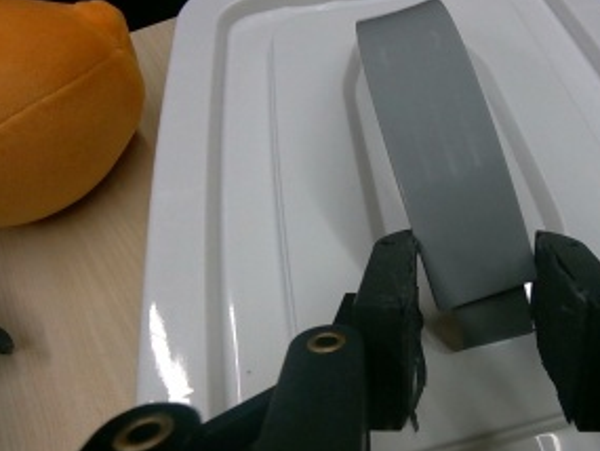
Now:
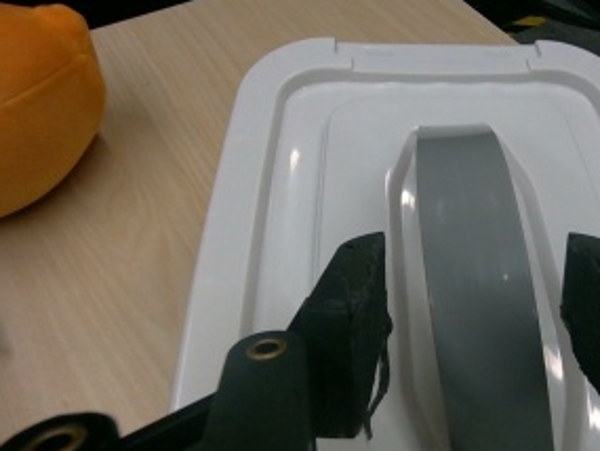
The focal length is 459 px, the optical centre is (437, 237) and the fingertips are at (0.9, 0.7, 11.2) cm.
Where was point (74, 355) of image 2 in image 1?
[109, 359]
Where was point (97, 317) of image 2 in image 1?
[133, 320]
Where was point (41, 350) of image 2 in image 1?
[77, 354]
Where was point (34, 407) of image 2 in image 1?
[69, 414]
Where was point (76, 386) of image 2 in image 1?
[110, 393]
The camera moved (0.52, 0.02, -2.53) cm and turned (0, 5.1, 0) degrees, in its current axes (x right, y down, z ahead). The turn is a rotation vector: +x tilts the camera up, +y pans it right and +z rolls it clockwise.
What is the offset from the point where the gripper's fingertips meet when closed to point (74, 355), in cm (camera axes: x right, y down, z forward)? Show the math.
Match in image 1: (109, 359)
Lens distortion: small
Corrected for the turn = (109, 359) rotated by (0, -5.1, 0) degrees = (43, 368)
Disparity in x = 43 - 74 = -31 px
Pixels from centre = 43 - 437 = -394 px
Depth = (focal length * move right - pixels from centre * move ahead) / disparity = (459 * 0.52 - (-394) * (-2.53)) / (-31) = (238.68 - 996.82) / (-31) = -758.14 / (-31) = 24.5 cm
Right of the camera ≈ -19.6 cm
Down from the camera ≈ 6.3 cm
Offset = (right, down, depth) - fingertips = (-19.6, 6.3, 24.5) - (0.9, 0.7, 11.2) = (-20.5, 5.6, 13.3) cm
Would the fingertips close on that exact spot? no
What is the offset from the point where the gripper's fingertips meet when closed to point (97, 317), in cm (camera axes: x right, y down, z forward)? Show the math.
Match in image 1: (133, 320)
Lens distortion: small
Corrected for the turn = (133, 320) rotated by (0, -5.1, 0) degrees = (70, 326)
Disparity in x = 70 - 97 = -27 px
Pixels from centre = 70 - 437 = -367 px
Depth = (focal length * move right - pixels from centre * move ahead) / disparity = (459 * 0.52 - (-367) * (-2.53)) / (-27) = (238.68 - 928.51) / (-27) = -689.83 / (-27) = 25.5 cm
Right of the camera = (x - centre x) * depth / focal length = (97 - 437) * 25.5 / 459 = -18.9 cm
Down from the camera = (y - centre y) * depth / focal length = (317 - 237) * 25.5 / 459 = 4.4 cm
Offset = (right, down, depth) - fingertips = (-18.9, 4.4, 25.5) - (0.9, 0.7, 11.2) = (-19.8, 3.7, 14.3) cm
Would the fingertips close on that exact spot? no
